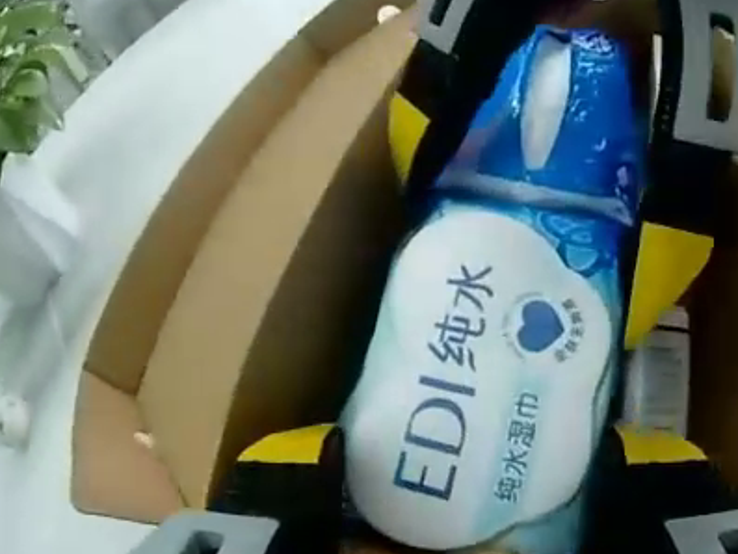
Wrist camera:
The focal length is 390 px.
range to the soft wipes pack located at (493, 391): 4.2 inches
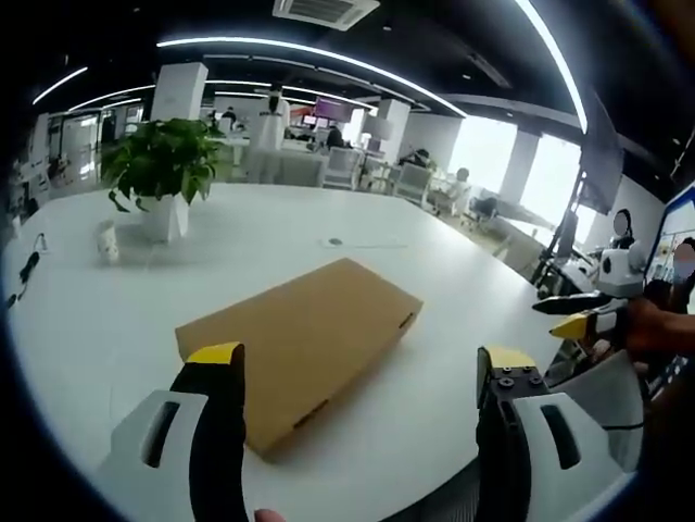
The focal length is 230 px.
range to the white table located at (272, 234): 23.7 inches
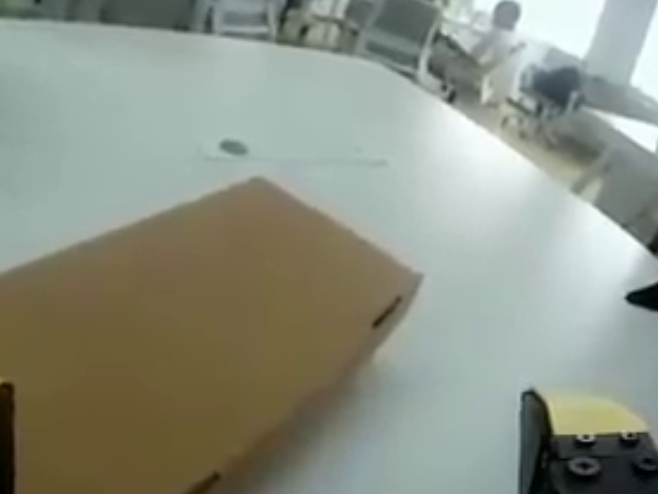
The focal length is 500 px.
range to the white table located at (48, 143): 19.7 inches
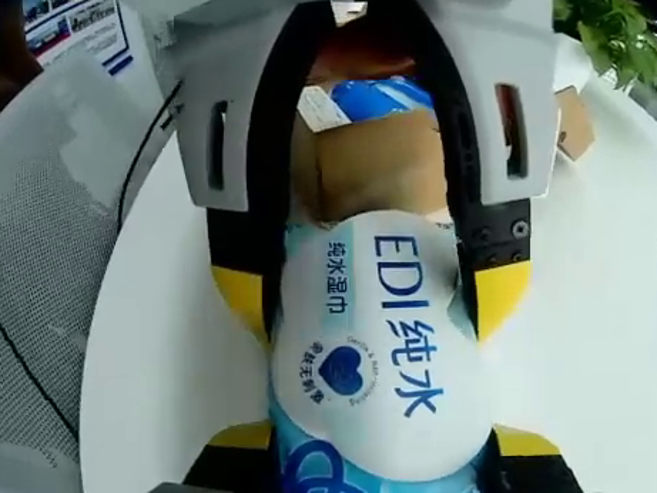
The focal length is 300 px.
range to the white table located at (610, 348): 5.2 inches
